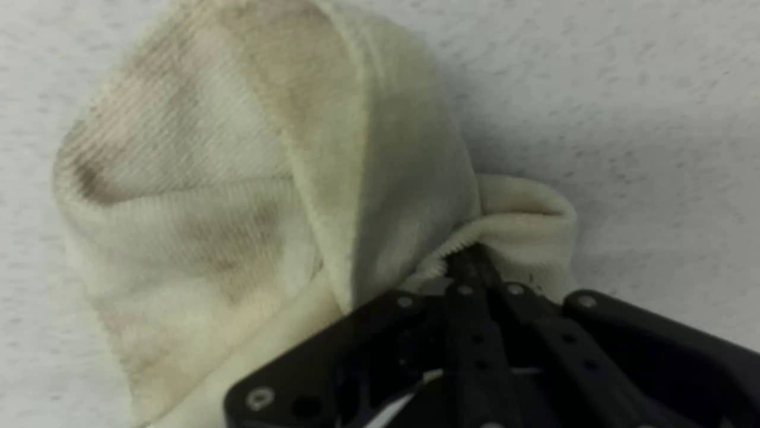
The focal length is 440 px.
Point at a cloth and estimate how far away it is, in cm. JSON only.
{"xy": [270, 191], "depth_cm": 15.0}
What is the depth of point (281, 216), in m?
0.15
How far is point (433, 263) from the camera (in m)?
0.15
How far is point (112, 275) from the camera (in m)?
0.15
